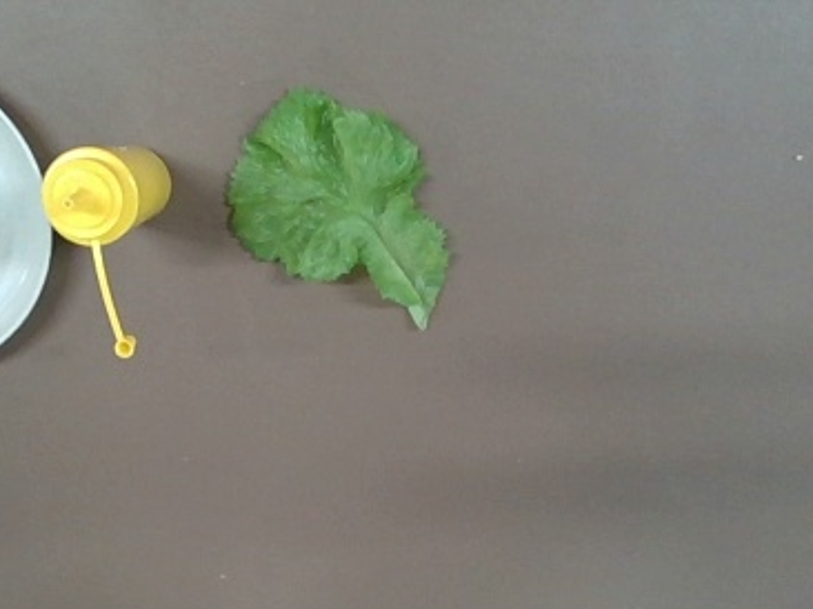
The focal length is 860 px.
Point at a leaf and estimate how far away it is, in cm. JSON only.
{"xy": [329, 174], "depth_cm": 54.3}
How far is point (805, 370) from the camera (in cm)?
59.6
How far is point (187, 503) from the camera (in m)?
0.619
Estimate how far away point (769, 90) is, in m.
0.541
